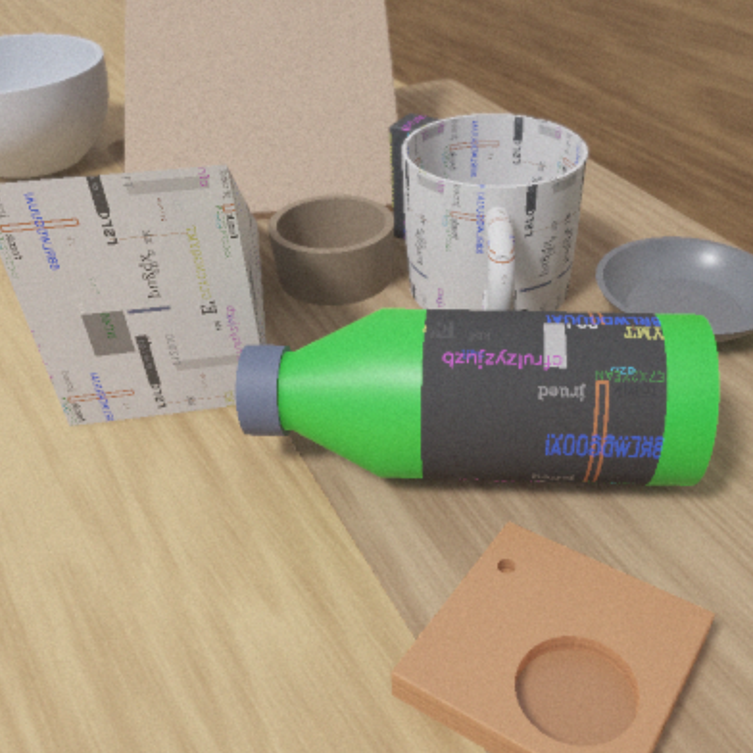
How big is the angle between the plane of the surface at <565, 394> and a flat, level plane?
50 degrees
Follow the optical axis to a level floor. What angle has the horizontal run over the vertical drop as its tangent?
53 degrees
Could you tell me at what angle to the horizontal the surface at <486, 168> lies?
89 degrees
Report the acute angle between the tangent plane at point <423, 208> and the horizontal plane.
89 degrees
